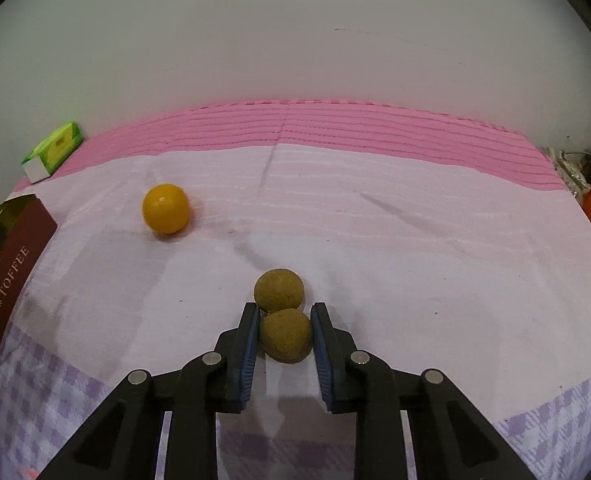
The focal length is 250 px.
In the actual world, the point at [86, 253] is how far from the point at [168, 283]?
103 mm
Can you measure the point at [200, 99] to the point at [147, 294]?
338 mm
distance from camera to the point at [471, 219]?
174 mm
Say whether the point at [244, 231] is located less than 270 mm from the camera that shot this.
yes
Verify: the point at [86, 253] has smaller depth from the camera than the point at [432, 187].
yes
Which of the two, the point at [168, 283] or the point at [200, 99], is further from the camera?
the point at [200, 99]
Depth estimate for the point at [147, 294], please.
137 mm
